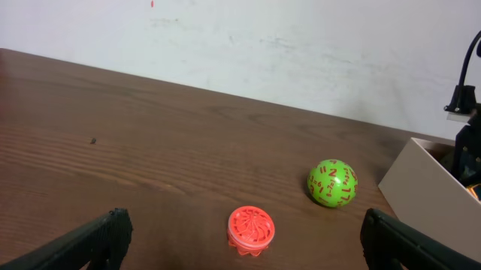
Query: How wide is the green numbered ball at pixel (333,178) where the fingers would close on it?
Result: Around 6 centimeters across.
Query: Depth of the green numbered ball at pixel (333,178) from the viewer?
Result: About 32 centimeters from the camera.
